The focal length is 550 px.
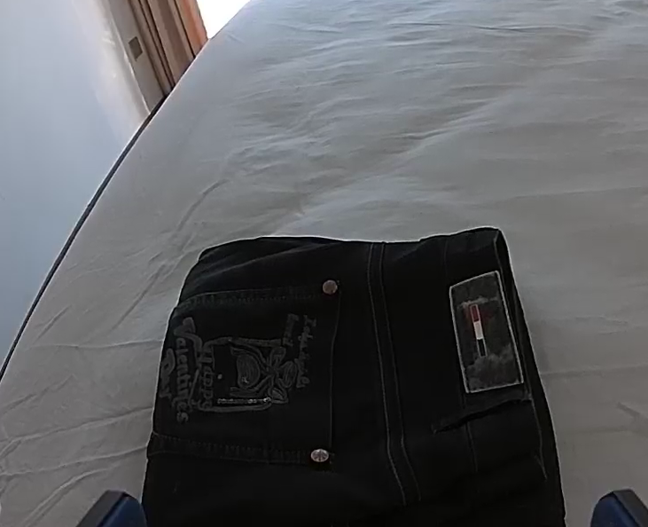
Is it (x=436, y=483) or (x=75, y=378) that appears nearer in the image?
(x=436, y=483)

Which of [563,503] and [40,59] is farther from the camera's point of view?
[40,59]

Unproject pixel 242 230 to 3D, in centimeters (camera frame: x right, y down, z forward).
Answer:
(-8.4, -3.5, 56.1)

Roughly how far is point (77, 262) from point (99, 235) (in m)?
0.046

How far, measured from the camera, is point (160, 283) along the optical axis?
0.523 meters

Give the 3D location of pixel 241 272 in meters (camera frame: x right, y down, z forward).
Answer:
(-0.062, 0.006, 0.409)

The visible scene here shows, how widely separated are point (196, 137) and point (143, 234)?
0.225 metres

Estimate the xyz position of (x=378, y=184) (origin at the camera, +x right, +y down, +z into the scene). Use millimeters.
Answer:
(57, -84, 575)

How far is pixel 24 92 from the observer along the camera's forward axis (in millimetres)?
1529

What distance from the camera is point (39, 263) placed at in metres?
1.580

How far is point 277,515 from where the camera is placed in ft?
0.891

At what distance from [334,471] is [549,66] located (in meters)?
0.708

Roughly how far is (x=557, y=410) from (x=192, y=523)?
9.57 inches

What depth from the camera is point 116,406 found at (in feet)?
1.359

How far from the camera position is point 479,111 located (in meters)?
0.666

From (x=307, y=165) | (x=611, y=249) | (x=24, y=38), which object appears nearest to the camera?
(x=611, y=249)

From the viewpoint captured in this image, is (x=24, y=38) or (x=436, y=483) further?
(x=24, y=38)

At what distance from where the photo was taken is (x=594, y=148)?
559 mm

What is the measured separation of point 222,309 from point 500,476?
0.219m

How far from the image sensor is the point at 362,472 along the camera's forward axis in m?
0.281

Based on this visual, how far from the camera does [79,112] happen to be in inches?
72.88

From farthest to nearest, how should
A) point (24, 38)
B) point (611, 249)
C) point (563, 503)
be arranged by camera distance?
point (24, 38), point (611, 249), point (563, 503)

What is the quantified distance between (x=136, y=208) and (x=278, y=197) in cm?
19.1
